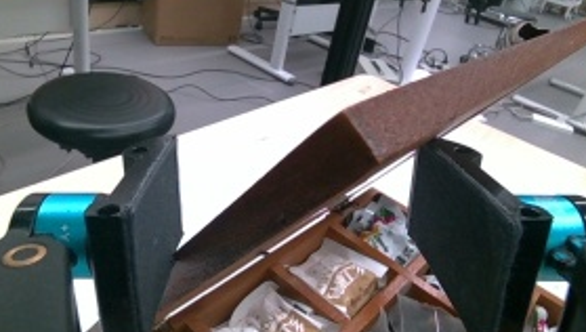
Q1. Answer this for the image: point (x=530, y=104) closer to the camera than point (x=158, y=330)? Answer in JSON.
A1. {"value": false}

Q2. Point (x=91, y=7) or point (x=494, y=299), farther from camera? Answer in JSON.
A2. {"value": "point (x=91, y=7)"}

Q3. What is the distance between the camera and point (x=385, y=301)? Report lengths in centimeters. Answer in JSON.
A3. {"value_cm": 26.7}

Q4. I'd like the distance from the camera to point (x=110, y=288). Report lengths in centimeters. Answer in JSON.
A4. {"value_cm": 7.7}

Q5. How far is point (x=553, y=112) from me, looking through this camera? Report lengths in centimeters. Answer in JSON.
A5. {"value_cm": 274.7}

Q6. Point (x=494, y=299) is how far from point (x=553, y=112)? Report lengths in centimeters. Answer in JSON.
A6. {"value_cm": 306.0}

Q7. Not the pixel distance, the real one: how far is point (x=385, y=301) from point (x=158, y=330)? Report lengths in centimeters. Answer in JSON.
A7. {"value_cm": 12.9}

